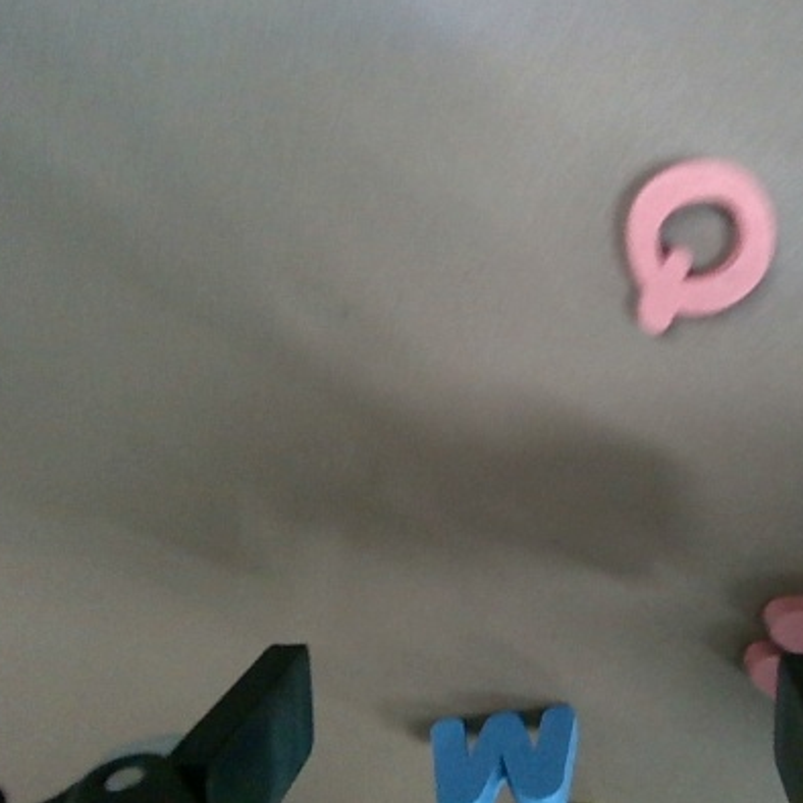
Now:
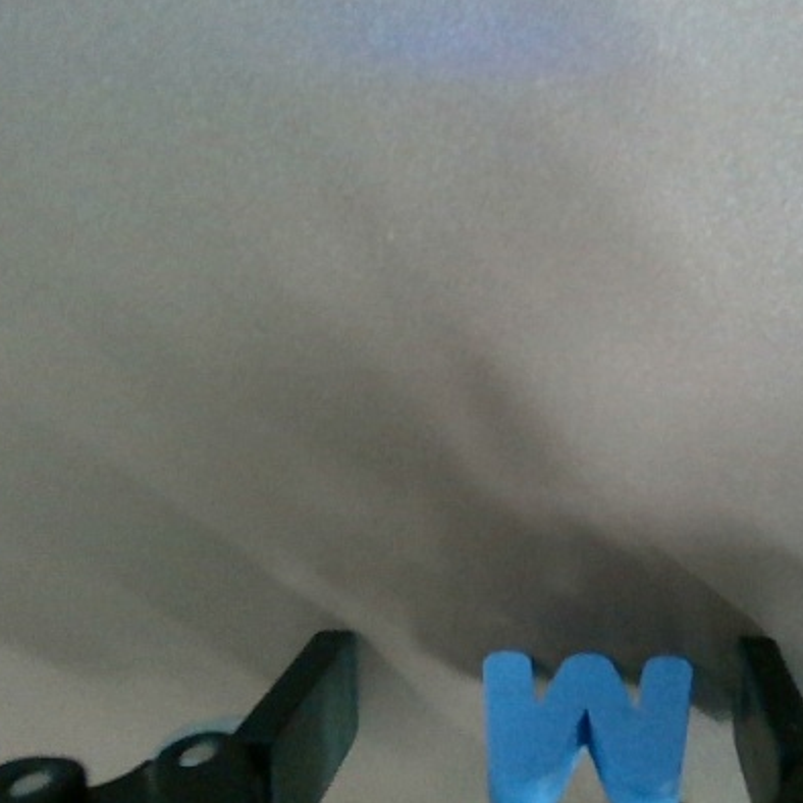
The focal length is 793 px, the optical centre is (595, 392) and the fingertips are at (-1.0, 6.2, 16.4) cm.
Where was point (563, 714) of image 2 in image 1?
[487, 756]
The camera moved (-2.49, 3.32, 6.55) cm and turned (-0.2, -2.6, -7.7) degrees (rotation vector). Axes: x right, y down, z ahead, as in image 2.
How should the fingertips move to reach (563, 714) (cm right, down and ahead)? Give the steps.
Match in image 1: (487, 756)
Lens distortion: small
Corrected for the turn = (487, 756) rotated by (0.2, 2.6, 7.7) degrees = (476, 735)
Parallax in x = 476 - 563 = -87 px
Pixels from centre = 476 - 595 = -119 px
Depth = (focal length * move right - pixels from centre * move ahead) / parallax = (793 * (-2.49) - (-119) * 6.55) / (-87) = (-1974.57 - (-779.45)) / (-87) = -1195.12 / (-87) = 13.7 cm
Right of the camera = (x - centre x) * depth / focal length = (563 - 595) * 13.7 / 793 = -0.6 cm
Down from the camera = (y - centre y) * depth / focal length = (714 - 392) * 13.7 / 793 = 5.6 cm
Offset = (right, down, depth) - fingertips = (-0.6, 5.6, 13.7) - (-1.0, 6.2, 16.4) = (0.4, -0.6, -2.7) cm
Between the fingers? maybe
